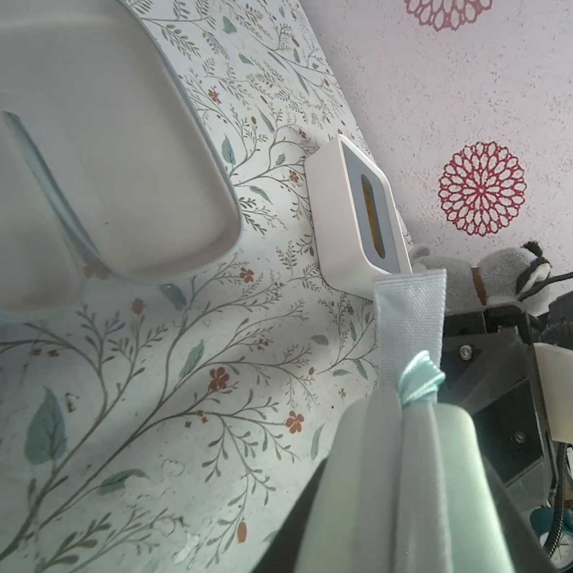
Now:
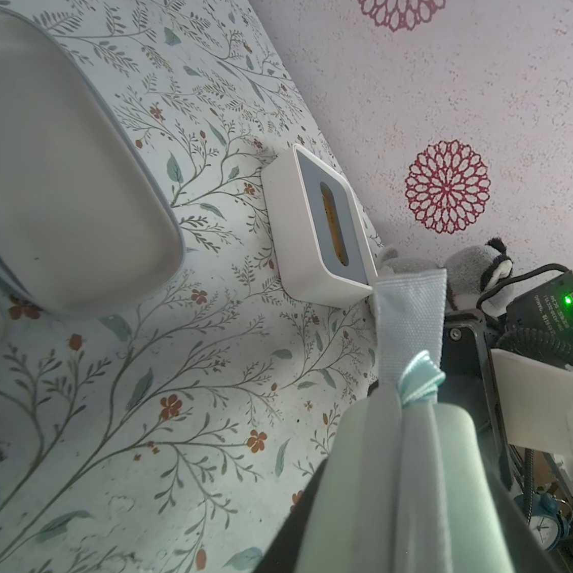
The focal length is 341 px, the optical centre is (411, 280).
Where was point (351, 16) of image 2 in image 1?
[396, 15]
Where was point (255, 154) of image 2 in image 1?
[299, 143]
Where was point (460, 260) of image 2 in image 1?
[496, 261]
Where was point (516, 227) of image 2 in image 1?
[550, 233]
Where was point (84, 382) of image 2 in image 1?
[144, 346]
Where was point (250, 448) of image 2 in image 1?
[288, 428]
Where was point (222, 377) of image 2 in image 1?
[265, 355]
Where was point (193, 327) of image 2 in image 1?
[241, 304]
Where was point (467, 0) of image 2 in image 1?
[514, 1]
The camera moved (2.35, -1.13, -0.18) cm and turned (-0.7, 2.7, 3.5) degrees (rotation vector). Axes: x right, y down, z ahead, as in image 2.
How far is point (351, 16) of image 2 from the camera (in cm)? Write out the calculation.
In image 1: (396, 15)
Lens distortion: small, but non-square pixels can throw off triangulation
Depth ~ 61.9 cm
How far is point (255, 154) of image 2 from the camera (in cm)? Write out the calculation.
In image 1: (299, 143)
Lens distortion: small, but non-square pixels can throw off triangulation
Depth ~ 43.1 cm
